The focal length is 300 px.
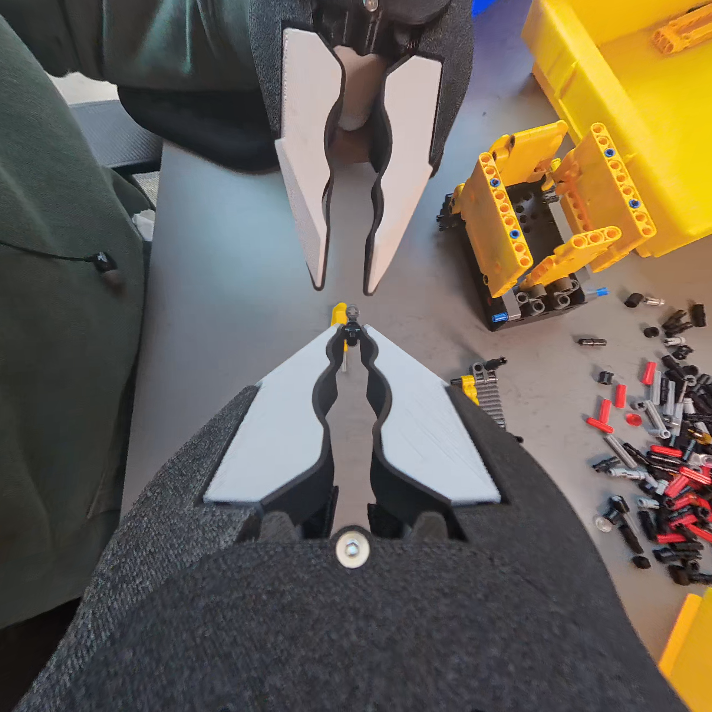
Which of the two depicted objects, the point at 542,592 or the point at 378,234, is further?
the point at 378,234

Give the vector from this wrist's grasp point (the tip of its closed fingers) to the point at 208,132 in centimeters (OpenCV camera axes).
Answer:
(-12.4, -17.3, 9.8)

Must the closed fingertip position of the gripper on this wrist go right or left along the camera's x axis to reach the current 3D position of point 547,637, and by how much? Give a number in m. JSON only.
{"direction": "right", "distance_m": 0.027}

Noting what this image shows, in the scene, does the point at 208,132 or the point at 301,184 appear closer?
the point at 301,184

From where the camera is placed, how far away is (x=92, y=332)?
184 millimetres

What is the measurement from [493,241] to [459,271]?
0.059 meters

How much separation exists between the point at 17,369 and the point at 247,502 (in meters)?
0.177

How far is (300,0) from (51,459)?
25.6 cm

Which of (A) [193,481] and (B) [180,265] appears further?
(B) [180,265]

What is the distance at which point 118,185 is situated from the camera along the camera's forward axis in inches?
10.87

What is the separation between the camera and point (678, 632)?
6.94 inches

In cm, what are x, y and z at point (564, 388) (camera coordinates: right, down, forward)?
(14.8, 2.3, 21.1)

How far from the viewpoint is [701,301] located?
8.47 inches

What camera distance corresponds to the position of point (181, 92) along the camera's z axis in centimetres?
25.7

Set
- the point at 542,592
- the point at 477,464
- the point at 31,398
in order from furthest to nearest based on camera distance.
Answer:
the point at 31,398
the point at 477,464
the point at 542,592

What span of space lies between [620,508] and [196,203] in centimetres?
38.6

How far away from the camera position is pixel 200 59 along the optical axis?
230mm

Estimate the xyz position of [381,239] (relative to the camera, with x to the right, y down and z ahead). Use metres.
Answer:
(0.012, -0.056, 0.143)

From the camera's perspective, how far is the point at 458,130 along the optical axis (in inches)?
9.93

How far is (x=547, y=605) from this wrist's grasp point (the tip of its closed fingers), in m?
0.123

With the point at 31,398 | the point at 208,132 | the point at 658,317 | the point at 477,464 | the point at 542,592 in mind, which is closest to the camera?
the point at 542,592

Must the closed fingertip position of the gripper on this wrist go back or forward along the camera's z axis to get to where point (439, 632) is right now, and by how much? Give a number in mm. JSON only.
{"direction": "back", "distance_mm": 110}

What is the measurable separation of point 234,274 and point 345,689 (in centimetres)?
25.2

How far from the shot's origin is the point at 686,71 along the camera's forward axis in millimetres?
243

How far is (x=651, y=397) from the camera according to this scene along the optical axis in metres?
0.204

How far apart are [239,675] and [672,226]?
0.275 meters

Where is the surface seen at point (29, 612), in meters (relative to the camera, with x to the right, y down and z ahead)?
(-0.199, 0.157, 0.182)
